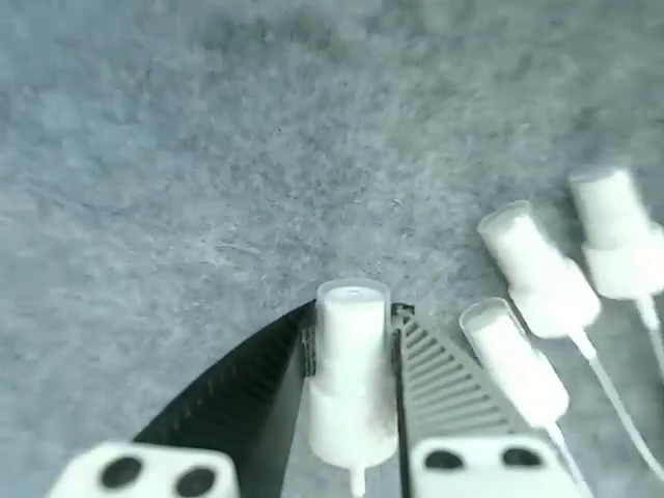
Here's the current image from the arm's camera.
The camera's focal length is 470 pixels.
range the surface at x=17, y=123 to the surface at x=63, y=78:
22 mm.
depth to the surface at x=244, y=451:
82 mm.
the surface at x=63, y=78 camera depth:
146 mm.
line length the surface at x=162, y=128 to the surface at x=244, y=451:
107 mm.
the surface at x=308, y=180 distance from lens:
153 mm.
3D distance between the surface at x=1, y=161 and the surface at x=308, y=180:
101 mm.
